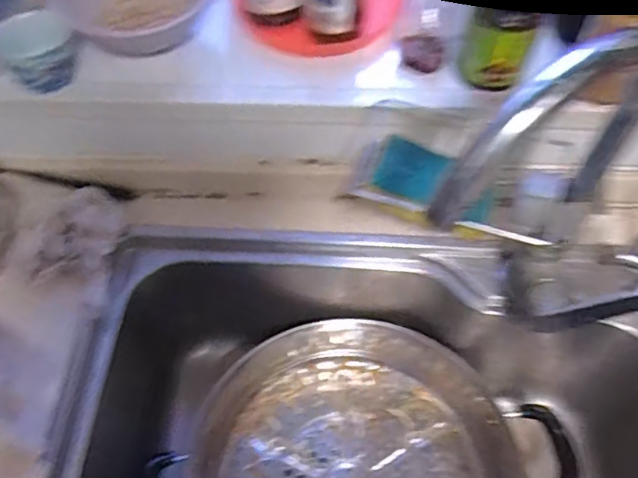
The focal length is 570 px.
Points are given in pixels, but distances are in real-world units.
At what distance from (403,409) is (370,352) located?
0.086 m

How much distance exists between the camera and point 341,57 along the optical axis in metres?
0.618

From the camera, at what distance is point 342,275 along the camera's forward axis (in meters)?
0.775

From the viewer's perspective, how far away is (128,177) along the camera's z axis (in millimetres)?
638

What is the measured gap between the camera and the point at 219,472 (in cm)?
67.5

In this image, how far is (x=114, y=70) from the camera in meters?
0.584

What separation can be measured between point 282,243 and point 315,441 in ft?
0.856

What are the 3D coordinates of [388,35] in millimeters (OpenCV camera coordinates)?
(70, -208, 604)

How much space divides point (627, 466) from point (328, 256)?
1.311 feet

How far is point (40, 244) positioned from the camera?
1.897 ft

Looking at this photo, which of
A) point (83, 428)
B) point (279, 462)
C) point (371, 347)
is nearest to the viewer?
point (83, 428)

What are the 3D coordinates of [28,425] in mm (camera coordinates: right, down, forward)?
(-268, 172, 495)

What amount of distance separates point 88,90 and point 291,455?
486 millimetres

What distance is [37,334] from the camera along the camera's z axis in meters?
0.561

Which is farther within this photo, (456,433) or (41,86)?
(456,433)

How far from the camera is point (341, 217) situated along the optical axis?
631 mm

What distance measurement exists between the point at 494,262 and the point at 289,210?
23.0 centimetres

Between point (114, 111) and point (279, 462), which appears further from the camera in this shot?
point (279, 462)

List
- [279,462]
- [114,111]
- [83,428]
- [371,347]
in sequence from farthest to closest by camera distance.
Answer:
[371,347] → [279,462] → [114,111] → [83,428]

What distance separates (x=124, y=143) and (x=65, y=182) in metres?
0.113

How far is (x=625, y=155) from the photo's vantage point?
0.627 metres

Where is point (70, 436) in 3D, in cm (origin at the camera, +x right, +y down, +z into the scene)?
(-22.9, 18.2, 49.8)

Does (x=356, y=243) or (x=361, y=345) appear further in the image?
(x=361, y=345)
